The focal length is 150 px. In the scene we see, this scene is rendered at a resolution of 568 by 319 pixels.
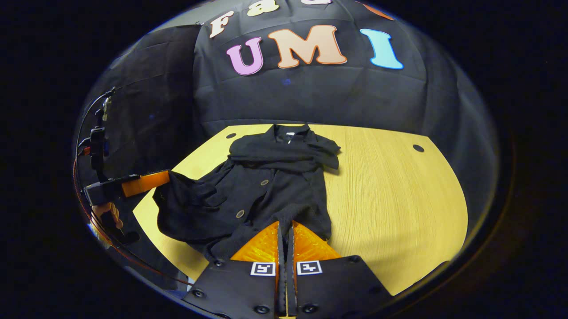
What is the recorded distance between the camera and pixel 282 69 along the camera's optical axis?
0.603 metres

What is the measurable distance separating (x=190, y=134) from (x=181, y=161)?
2.130ft

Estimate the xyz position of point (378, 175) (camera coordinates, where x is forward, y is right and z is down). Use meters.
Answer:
(0.311, 0.245, 0.006)

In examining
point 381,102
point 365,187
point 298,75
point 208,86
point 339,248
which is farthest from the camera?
point 208,86

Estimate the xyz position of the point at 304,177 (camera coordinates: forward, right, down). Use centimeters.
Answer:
(33.9, 5.5, 0.9)

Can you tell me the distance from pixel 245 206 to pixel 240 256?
0.694 ft

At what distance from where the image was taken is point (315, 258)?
8.0cm

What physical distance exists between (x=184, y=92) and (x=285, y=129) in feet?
3.189

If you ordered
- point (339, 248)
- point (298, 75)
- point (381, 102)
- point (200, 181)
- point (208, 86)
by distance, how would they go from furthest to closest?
point (208, 86), point (298, 75), point (381, 102), point (200, 181), point (339, 248)

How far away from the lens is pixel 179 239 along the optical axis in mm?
174

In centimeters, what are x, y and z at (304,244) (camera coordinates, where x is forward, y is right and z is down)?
(10.0, 1.8, 6.3)

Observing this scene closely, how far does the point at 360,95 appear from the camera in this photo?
0.527 metres

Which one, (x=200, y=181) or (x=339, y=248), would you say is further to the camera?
(x=200, y=181)

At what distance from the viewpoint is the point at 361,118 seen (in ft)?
1.959

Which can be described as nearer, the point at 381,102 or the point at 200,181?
the point at 200,181

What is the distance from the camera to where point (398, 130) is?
0.518m

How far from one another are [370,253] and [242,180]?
341 mm

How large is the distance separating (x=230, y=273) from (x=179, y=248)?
0.291 metres

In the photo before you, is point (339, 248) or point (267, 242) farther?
point (339, 248)

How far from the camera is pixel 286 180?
344 millimetres

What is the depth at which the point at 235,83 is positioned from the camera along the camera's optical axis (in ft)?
2.386

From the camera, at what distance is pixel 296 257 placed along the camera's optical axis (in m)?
0.084

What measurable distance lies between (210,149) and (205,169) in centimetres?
17.1
